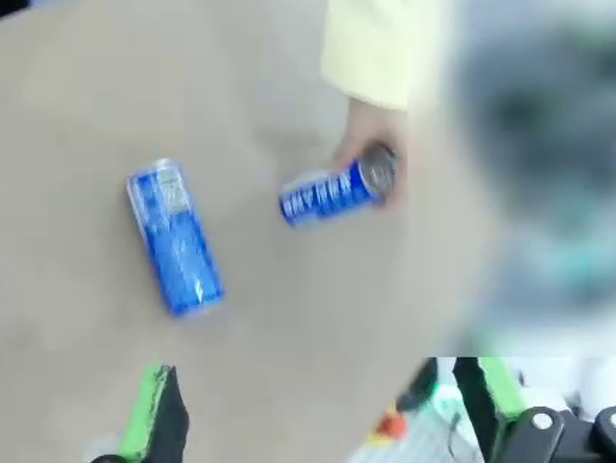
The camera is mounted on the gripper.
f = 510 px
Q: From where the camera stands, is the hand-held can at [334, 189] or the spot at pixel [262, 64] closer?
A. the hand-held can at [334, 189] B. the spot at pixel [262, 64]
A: A. the hand-held can at [334, 189]
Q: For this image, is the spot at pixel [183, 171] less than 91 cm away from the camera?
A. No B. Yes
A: B. Yes
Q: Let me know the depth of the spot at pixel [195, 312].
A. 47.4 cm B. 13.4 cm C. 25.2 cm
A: A. 47.4 cm
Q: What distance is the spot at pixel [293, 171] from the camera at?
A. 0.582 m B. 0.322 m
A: A. 0.582 m
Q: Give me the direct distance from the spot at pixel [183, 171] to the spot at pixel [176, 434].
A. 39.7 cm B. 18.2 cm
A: A. 39.7 cm
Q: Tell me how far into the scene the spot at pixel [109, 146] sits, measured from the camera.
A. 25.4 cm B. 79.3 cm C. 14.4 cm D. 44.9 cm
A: D. 44.9 cm
